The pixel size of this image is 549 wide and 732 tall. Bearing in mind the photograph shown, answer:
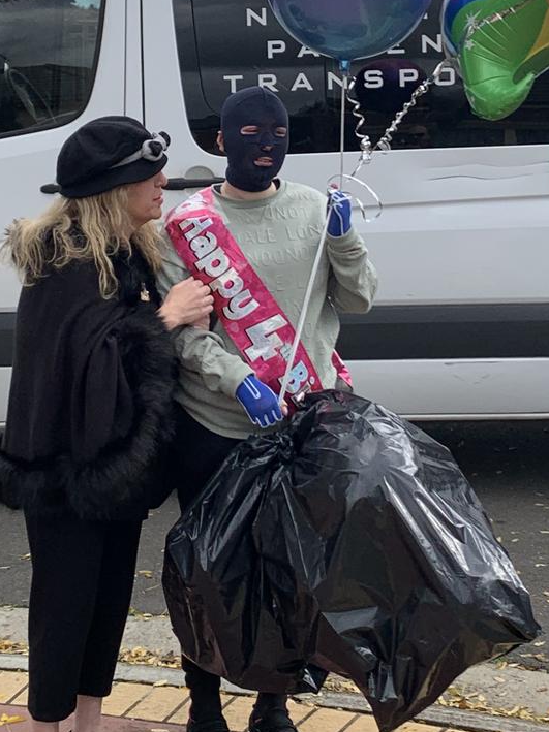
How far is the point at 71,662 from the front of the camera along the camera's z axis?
306cm

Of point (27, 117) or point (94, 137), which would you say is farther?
point (27, 117)

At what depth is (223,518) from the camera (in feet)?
9.49

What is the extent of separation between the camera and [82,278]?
2.87m

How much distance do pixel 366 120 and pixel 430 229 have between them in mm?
526

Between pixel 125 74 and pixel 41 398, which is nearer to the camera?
pixel 41 398

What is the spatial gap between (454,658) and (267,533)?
486mm

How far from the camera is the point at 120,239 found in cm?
294

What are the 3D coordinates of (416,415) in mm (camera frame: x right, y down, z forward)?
(616, 216, 5525)

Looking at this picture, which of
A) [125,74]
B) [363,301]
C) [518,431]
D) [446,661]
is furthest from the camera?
[518,431]

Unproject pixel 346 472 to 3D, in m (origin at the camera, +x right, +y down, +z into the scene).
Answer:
(0.16, 0.23, 2.76)

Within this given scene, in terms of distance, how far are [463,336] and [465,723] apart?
7.32ft

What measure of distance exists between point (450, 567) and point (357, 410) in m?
0.44

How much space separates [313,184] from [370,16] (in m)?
2.35

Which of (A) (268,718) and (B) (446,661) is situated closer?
(B) (446,661)

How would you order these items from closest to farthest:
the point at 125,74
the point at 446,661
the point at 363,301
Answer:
the point at 446,661, the point at 363,301, the point at 125,74

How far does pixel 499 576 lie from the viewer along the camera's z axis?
2.72 metres

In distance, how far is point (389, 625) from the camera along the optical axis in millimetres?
2701

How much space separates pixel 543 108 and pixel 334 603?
10.4ft

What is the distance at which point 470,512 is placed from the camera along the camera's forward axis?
9.37 feet

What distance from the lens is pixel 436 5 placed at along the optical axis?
5.28 m

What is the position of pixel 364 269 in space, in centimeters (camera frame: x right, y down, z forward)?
(22, -24, 314)

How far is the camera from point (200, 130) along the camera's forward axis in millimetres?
5355
